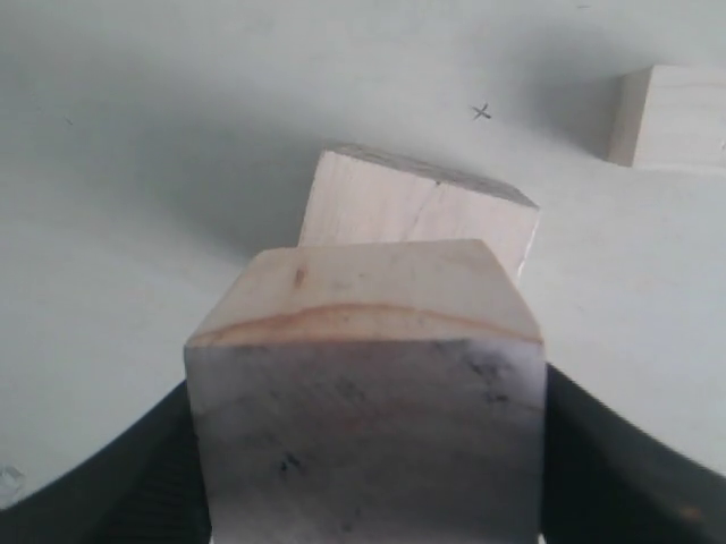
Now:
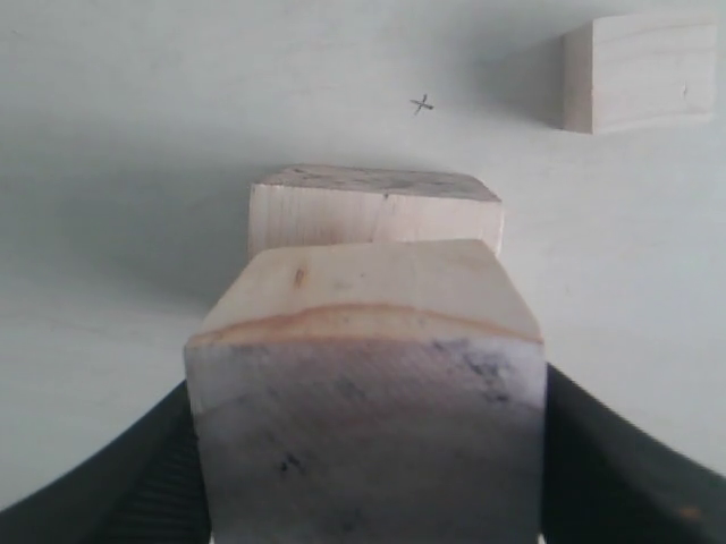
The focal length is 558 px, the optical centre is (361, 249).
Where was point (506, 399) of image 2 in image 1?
moved
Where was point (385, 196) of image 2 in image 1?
[436, 183]
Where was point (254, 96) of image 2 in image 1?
[331, 76]
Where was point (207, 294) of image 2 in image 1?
[250, 245]
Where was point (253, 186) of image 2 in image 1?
[323, 152]
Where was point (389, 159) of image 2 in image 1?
[441, 156]
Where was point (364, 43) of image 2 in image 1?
[441, 47]
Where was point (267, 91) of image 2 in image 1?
[343, 73]
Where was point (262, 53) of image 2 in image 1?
[347, 39]
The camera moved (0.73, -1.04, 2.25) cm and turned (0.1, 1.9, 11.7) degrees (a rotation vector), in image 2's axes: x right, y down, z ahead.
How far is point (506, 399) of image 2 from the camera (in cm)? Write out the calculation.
Match in image 1: it moved, so can't triangulate
Depth ≈ 8.9 cm
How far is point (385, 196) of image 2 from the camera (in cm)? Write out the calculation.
Match in image 1: (436, 183)
Lens distortion: small
With the camera's turn undone = (436, 183) rotated by (-0.1, -1.9, -11.7) degrees = (403, 172)
Disparity in y = 172 - 196 = -24 px
Pixels from centre = 172 - 249 = -77 px
Depth = (focal length · move down - pixels from centre · move ahead) / disparity = (558 · (-1.04) - (-77) · 2.25) / (-24) = (-580.32 - (-173.25)) / (-24) = -407.07 / (-24) = 17.0 cm
